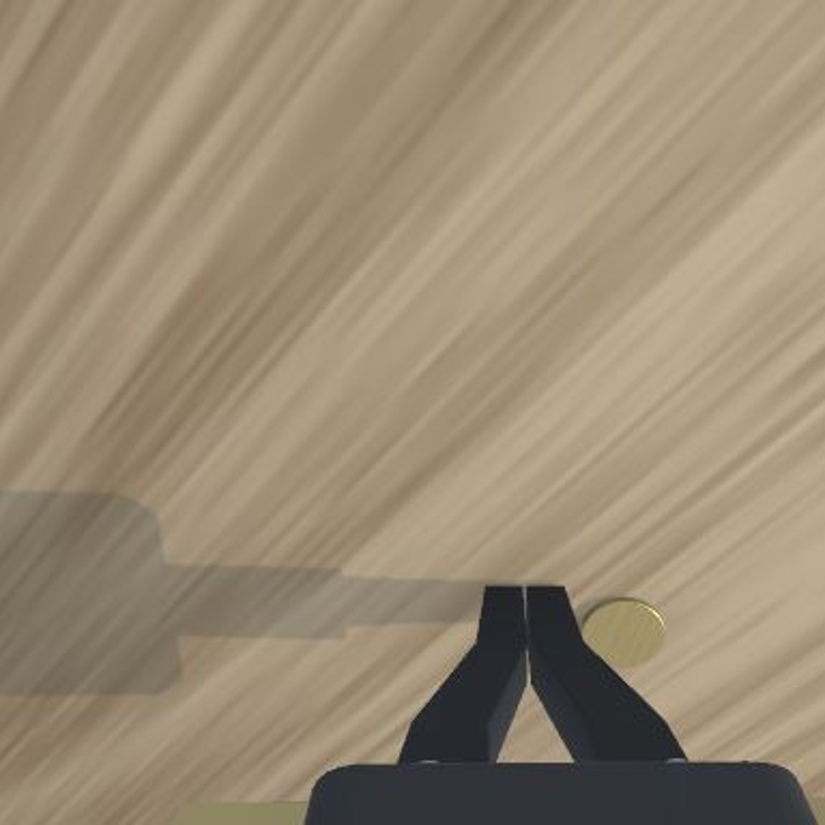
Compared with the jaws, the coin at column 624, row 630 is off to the right.
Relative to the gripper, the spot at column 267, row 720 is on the left.
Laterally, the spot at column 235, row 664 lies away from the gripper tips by 0.07 metres left.
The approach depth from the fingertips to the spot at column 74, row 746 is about 0.01 metres.
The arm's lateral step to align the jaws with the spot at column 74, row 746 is 0.11 metres left.
